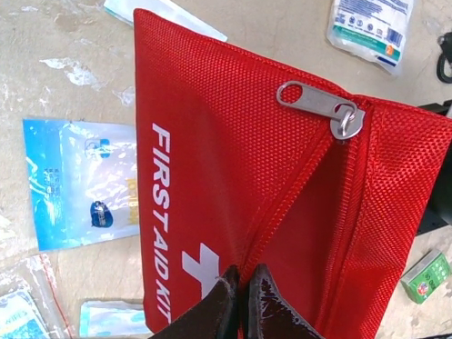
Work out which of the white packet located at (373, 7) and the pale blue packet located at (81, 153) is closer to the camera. pale blue packet
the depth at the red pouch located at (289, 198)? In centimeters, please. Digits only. 11.8
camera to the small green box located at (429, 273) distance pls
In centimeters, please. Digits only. 43.9
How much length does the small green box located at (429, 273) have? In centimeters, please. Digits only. 6.0
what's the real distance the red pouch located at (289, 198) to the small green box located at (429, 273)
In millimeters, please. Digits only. 373
